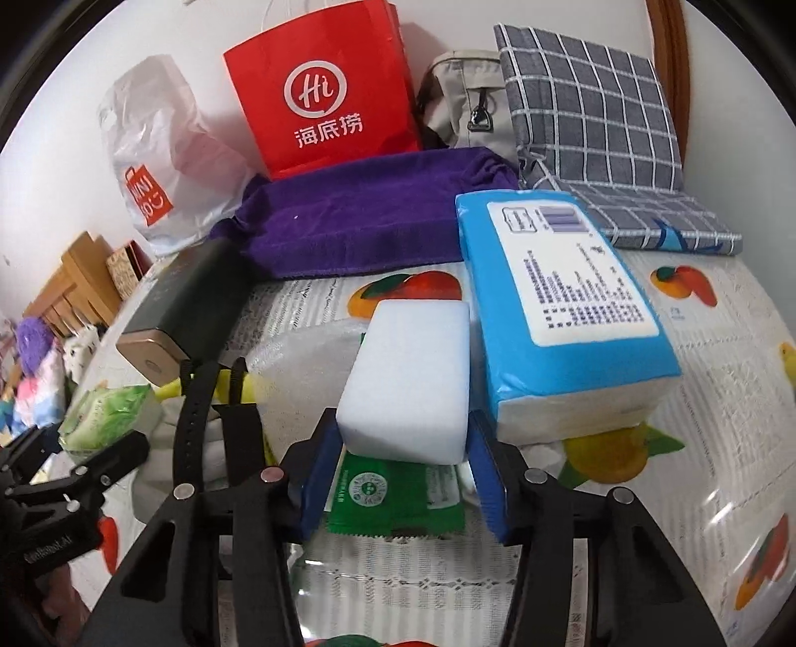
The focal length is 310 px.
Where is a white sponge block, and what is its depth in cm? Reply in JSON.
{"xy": [404, 403], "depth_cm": 10.9}
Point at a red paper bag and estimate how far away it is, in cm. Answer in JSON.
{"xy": [322, 84], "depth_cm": 28.0}
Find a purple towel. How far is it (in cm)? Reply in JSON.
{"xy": [377, 214], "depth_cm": 30.9}
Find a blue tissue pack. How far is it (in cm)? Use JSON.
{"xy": [578, 351], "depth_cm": 10.3}
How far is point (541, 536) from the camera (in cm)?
5.2
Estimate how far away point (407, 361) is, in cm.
12.4
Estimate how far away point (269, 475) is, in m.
0.073
